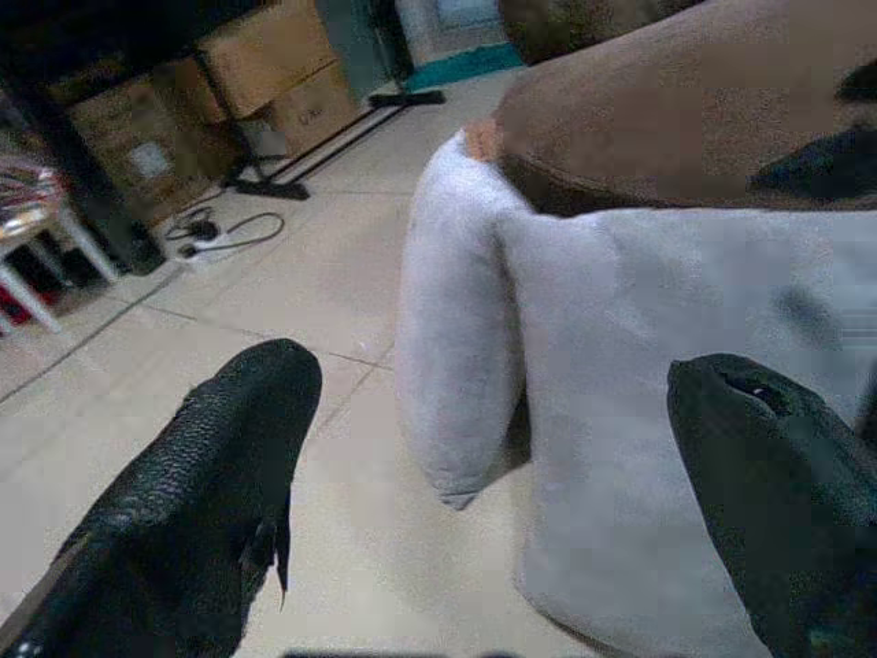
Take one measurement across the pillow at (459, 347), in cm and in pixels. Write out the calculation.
Physical span ≈ 43.5 cm
Opposite edges: (456, 507), (464, 144)
Span in pixels = √((464 - 456)² + (507 - 144)²) = 363 px
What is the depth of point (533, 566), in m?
0.543
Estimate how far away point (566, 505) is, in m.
0.459
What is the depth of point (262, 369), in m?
0.078
